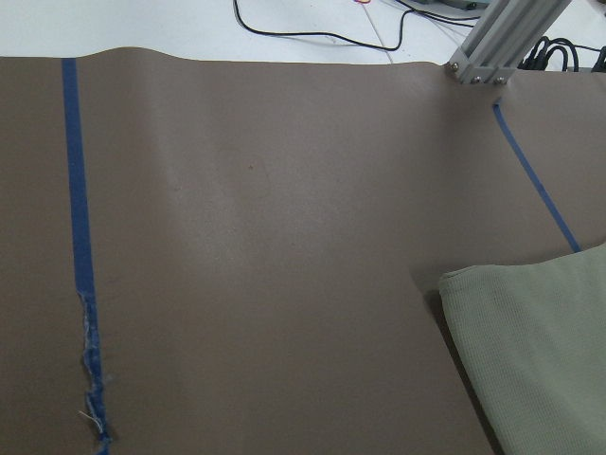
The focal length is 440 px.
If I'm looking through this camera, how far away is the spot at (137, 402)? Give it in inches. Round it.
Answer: 9
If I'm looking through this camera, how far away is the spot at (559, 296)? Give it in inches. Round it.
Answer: 14
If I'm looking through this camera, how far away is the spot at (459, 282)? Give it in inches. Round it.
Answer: 13
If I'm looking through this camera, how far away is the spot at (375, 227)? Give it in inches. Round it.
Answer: 14
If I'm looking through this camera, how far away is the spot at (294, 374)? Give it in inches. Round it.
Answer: 11
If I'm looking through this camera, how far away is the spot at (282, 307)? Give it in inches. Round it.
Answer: 11
